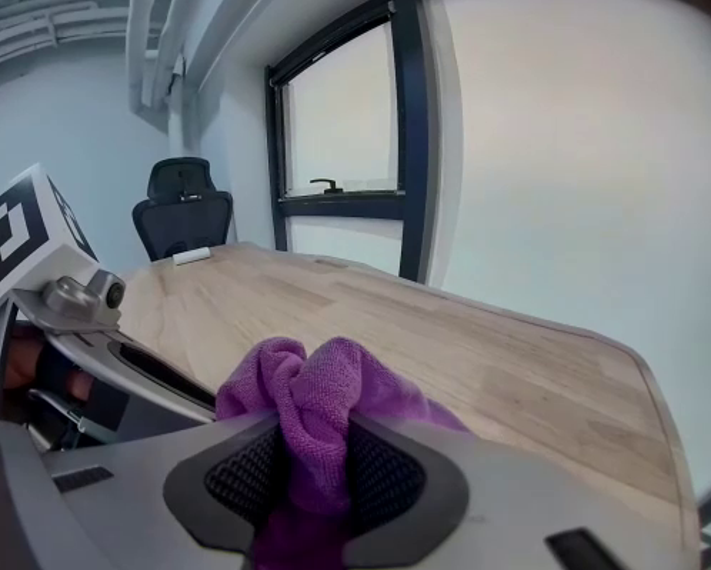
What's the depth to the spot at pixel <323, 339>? ~0.250 m
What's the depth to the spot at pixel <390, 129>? ~0.740 m
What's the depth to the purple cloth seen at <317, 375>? ~0.094 m
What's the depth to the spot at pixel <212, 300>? ~0.340 m
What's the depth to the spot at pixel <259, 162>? ~1.081 m
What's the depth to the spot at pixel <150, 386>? ~0.063 m
